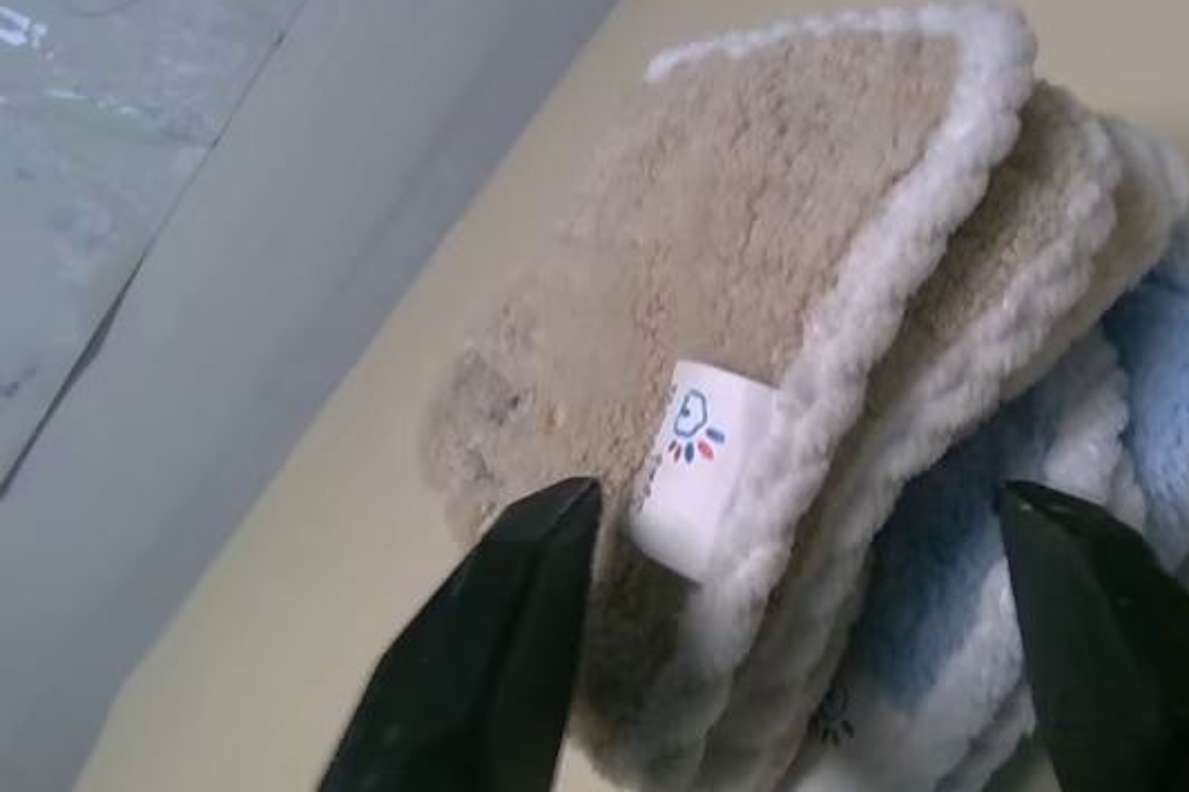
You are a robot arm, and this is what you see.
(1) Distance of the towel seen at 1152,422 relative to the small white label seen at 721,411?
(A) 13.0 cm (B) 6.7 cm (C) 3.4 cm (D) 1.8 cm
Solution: B
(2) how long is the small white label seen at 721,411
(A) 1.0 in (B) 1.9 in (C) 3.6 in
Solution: A
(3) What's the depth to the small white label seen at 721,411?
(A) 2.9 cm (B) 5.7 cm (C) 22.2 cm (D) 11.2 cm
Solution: D
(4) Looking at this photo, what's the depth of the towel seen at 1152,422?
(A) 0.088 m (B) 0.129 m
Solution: B
